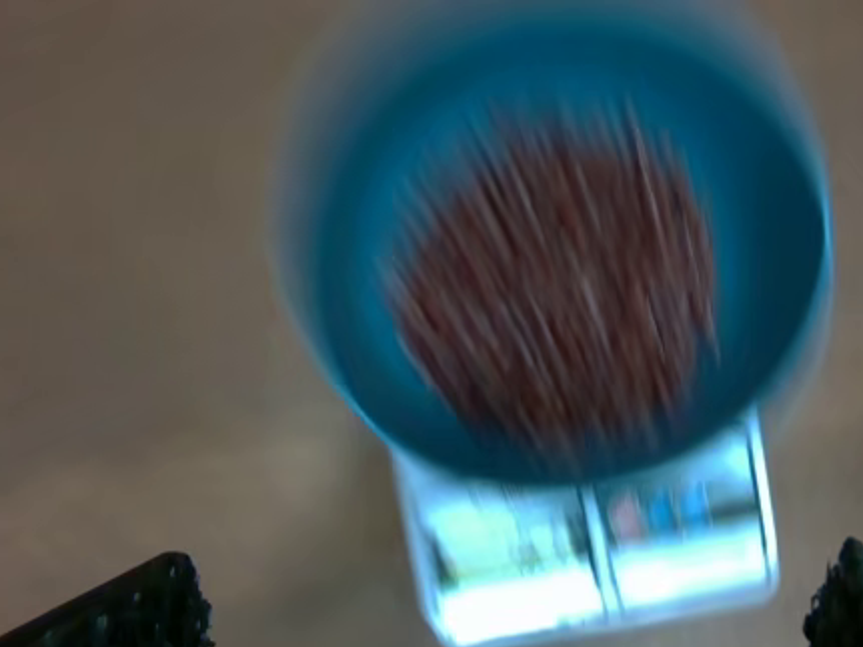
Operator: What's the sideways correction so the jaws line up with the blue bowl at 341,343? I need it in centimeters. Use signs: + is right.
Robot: -5.7
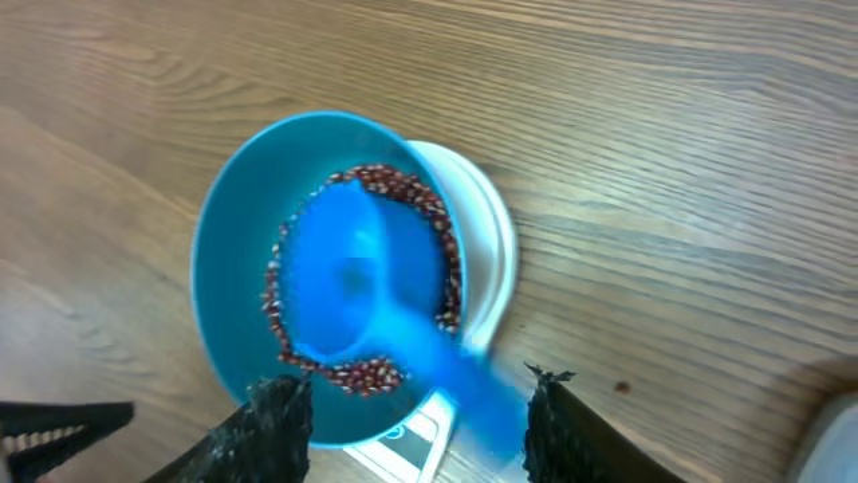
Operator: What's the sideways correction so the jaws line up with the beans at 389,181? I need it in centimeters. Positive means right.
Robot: -2.2
